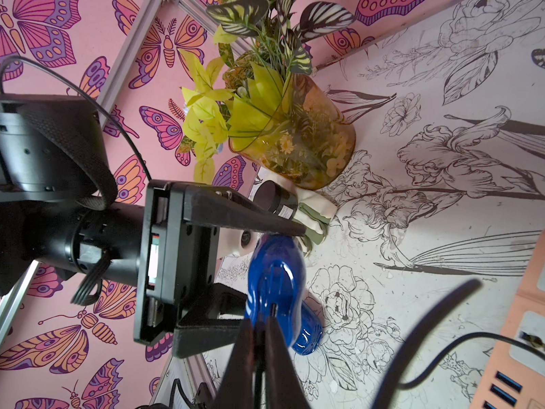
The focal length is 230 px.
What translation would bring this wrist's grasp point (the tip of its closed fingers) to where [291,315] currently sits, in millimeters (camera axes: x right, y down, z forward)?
(15, 3, 22)

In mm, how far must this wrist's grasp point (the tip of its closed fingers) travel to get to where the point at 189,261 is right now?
78

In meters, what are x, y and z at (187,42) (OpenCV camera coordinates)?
(-0.227, -0.400, 0.587)

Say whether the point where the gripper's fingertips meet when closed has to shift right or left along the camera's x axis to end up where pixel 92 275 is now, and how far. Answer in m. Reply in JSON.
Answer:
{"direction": "left", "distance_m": 0.108}

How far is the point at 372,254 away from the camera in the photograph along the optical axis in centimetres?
31.3

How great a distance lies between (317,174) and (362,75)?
0.213 meters

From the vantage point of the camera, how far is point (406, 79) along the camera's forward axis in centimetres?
36.9

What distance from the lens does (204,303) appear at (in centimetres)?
16.8

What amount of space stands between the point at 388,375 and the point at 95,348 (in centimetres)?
68.1

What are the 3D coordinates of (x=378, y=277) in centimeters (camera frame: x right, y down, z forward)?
(13.1, 8.4, 29.6)

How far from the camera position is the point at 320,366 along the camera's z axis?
0.314 metres

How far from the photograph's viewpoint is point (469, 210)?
25.1cm

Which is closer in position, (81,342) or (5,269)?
(5,269)

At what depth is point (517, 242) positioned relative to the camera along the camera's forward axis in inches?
8.55

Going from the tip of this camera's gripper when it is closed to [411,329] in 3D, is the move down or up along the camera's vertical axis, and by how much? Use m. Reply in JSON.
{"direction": "down", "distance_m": 0.073}

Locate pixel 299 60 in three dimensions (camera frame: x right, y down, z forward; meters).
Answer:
(0.030, -0.151, 0.257)

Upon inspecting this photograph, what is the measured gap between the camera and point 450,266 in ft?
0.811

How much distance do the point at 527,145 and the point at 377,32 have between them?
0.363 metres

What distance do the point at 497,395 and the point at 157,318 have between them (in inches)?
9.59

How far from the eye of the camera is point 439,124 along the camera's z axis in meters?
0.306

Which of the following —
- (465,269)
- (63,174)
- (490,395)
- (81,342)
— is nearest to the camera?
(63,174)

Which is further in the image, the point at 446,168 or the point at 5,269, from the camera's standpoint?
the point at 446,168

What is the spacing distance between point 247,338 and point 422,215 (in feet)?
0.904

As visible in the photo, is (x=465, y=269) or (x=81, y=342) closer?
(x=465, y=269)

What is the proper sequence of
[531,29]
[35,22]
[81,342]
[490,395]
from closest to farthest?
[490,395], [531,29], [35,22], [81,342]

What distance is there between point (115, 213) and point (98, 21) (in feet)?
1.900

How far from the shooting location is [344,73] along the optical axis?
0.501 metres
